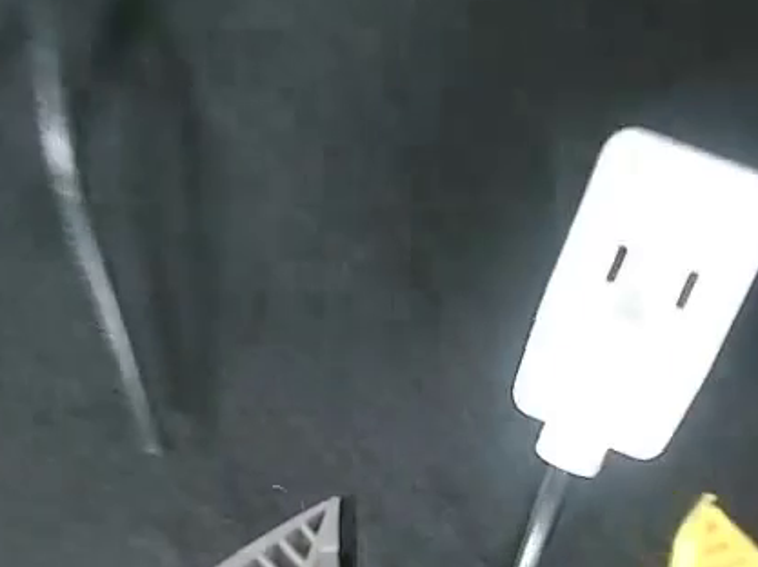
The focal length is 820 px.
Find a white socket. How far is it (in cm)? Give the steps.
Pixel: (648, 298)
Endpoints: (576, 473), (704, 153)
Apparent size = √((704 − 576)² + (473 − 153)²) = 345 px
Real size ≈ 6.0 cm
Distance from the camera = focal length × real size / apparent size = 820 × 6.0 / 345 = 14.3 cm
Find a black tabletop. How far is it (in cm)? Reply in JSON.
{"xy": [193, 189], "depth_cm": 16.2}
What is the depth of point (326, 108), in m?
0.154
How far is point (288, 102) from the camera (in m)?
0.155
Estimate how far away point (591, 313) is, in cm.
13.6
